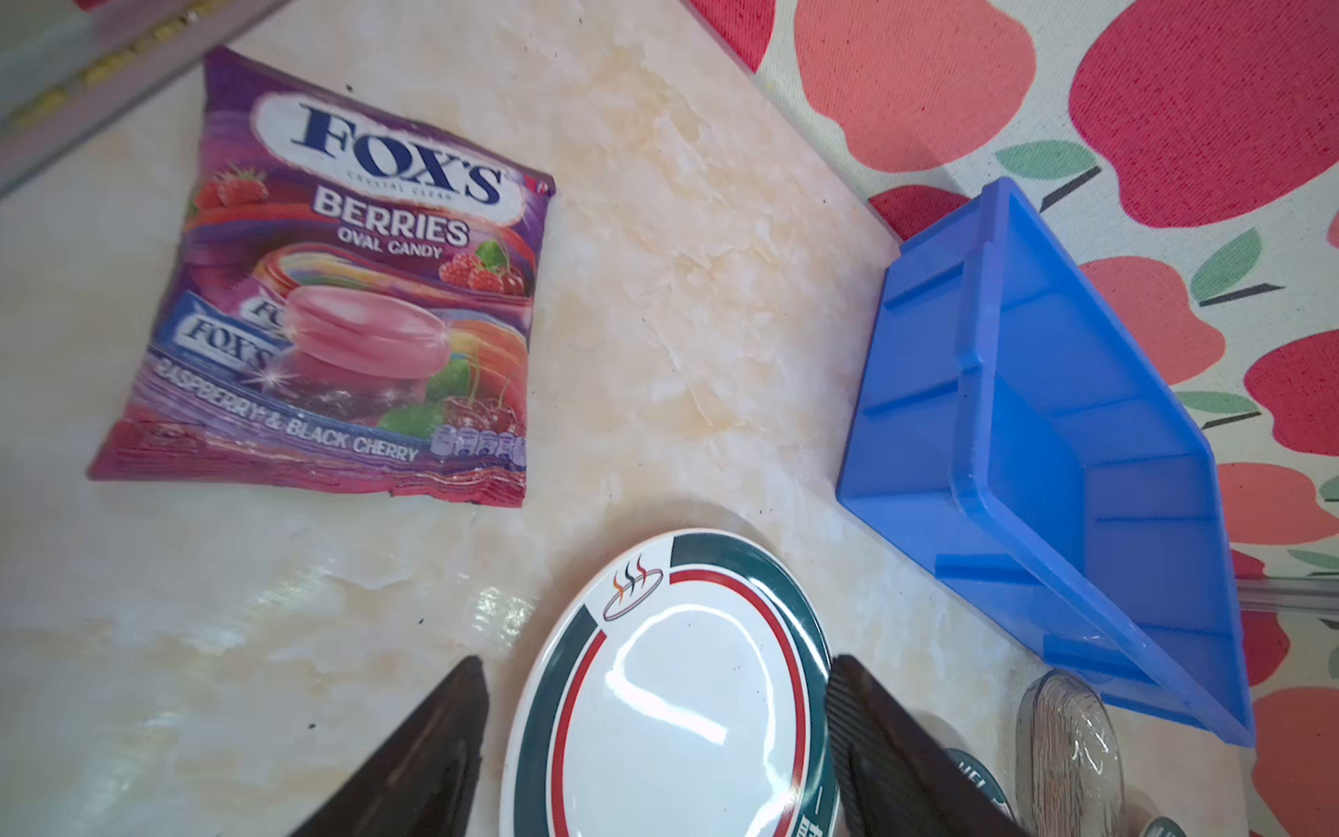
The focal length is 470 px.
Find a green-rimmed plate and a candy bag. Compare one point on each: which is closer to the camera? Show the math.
Green-rimmed plate: pixel (674, 724), depth ≈ 22.9 cm
Candy bag: pixel (347, 290), depth ≈ 17.2 cm
Depths: 17.2 < 22.9
Closer to the camera: candy bag
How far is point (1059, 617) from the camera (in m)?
0.315
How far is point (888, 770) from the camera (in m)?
0.071
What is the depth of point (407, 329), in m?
0.176
